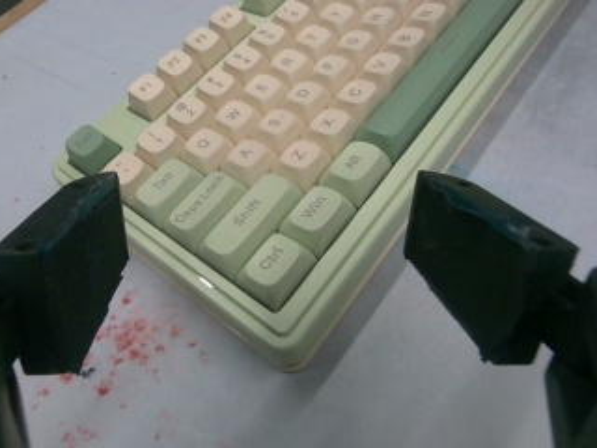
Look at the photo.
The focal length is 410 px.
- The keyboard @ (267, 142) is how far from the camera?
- 16.0 cm.
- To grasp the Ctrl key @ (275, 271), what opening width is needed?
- 2.1 cm.
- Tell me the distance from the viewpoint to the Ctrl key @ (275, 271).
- 12.8 cm.
